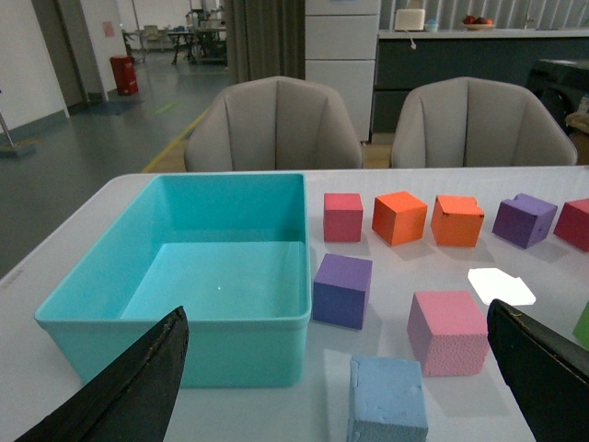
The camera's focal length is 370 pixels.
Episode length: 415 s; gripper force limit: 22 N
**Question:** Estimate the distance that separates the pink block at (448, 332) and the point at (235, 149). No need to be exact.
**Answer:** ~85 centimeters

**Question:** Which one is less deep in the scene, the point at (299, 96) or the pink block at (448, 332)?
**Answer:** the pink block at (448, 332)

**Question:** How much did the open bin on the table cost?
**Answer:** Can't tell from the photo.

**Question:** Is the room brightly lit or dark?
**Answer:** Fairly bright, with soft, even light.

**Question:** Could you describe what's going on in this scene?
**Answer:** An empty, open teal bin sits on a pale table, with colourful blocks in red, orange, purple, pink, blue and green spread out beside it. Two dark gripper fingers reach in from the lower edges of the view. Behind the table are two grey rounded chairs, with cabinets and a counter further back.

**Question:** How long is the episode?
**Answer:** 415 s

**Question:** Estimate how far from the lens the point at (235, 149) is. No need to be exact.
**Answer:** ~107 centimeters

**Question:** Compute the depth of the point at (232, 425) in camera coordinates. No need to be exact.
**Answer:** ~34 centimeters

